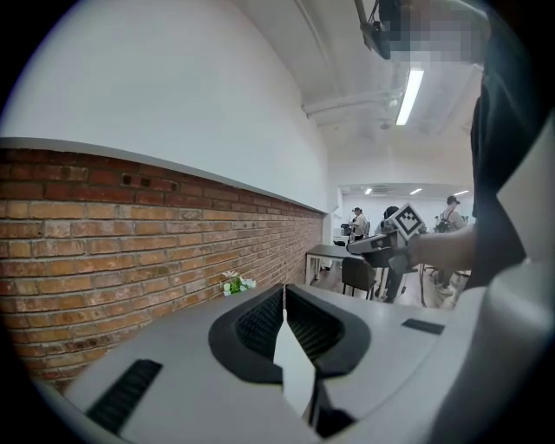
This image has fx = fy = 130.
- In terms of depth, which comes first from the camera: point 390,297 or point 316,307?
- That's point 316,307.
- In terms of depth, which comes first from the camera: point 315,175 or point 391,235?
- That's point 391,235.
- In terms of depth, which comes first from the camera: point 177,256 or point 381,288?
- That's point 177,256.
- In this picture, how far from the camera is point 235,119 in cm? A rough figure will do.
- That's 55 cm.
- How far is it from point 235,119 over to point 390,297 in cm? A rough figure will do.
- I'd say 271 cm.
